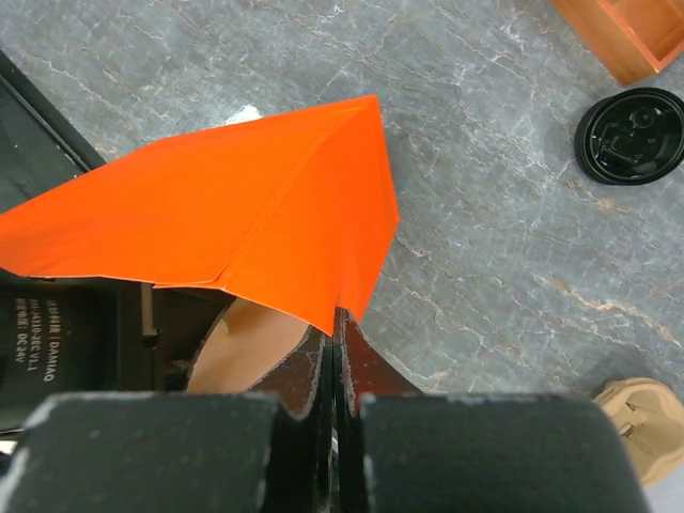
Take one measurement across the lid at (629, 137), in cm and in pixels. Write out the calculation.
True size ≈ 8.7 cm
Edge pixels: (629, 91), (629, 184)
Size in the image = 184 − 91 = 93 px
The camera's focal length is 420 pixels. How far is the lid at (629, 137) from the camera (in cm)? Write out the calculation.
Depth = focal length × true size ÷ size in the image = 420 × 8.7 ÷ 93 = 39.3 cm
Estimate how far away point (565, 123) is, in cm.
43.8
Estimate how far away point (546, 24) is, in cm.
42.6
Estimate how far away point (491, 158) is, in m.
0.441
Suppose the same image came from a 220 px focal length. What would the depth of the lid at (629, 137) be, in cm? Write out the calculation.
Depth = focal length × true size ÷ size in the image = 220 × 8.7 ÷ 93 = 20.6 cm
